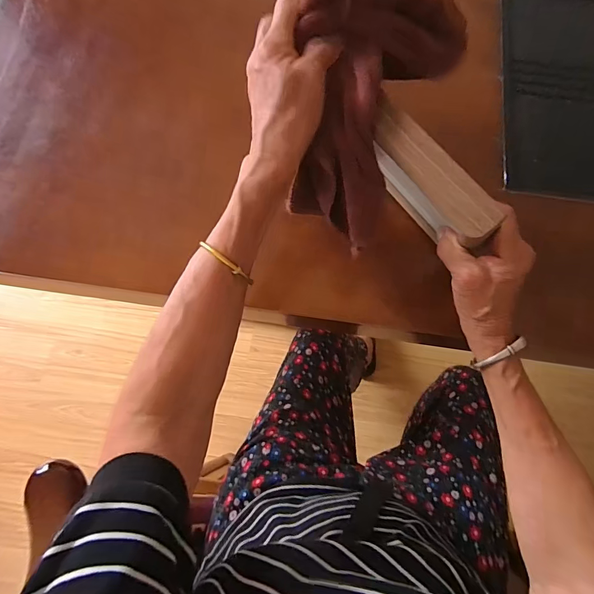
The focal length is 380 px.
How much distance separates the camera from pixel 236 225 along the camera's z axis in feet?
0.936

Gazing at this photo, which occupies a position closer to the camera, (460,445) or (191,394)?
(191,394)

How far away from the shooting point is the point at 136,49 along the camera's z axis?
0.516 metres

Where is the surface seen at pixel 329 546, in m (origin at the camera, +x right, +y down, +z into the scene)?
(0.027, 0.195, 0.305)

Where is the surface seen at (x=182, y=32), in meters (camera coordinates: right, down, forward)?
(-0.162, -0.378, 0.536)

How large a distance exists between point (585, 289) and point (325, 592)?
20.48 inches

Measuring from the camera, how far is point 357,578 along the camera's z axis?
287 mm

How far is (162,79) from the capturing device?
1.646 feet

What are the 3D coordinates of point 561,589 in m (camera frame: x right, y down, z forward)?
(0.197, 0.216, 0.276)

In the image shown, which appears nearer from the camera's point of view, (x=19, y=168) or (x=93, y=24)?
(x=19, y=168)

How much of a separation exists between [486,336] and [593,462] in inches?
71.00

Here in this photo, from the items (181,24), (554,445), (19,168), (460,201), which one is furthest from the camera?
(181,24)

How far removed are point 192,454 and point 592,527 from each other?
30.1 centimetres

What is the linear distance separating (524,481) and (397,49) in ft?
1.200

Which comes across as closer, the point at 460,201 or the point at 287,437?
the point at 460,201

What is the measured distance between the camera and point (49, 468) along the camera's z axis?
1.253 ft

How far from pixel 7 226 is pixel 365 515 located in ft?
1.614

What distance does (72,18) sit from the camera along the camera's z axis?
523mm

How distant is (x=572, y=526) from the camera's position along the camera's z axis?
28.0cm

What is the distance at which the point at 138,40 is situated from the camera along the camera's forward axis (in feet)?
1.706

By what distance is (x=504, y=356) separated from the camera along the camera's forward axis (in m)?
0.316

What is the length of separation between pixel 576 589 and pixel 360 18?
445mm

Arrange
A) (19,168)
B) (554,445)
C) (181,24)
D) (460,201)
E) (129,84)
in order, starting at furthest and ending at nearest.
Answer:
(181,24)
(129,84)
(19,168)
(554,445)
(460,201)
